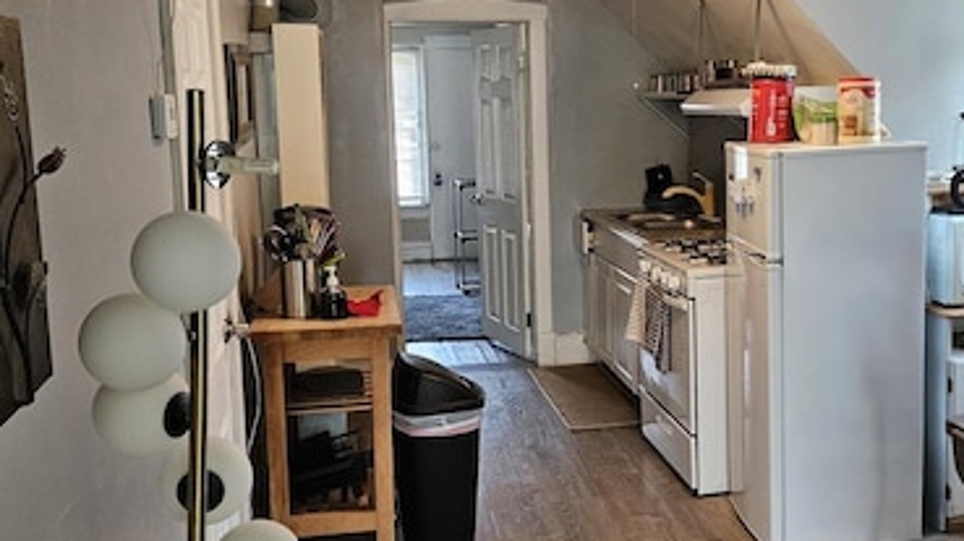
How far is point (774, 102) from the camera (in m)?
3.930
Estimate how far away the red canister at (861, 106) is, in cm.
379.3
